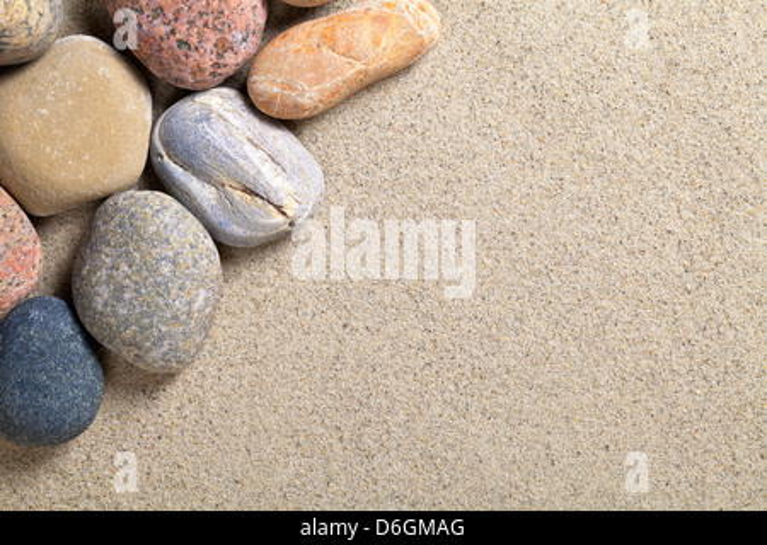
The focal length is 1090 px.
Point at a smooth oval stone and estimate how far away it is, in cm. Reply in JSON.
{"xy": [147, 280], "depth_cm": 28.8}
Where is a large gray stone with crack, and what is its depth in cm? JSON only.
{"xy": [236, 167], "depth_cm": 29.3}
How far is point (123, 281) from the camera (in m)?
0.288
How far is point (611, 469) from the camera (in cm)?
31.3
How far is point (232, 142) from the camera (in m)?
0.294
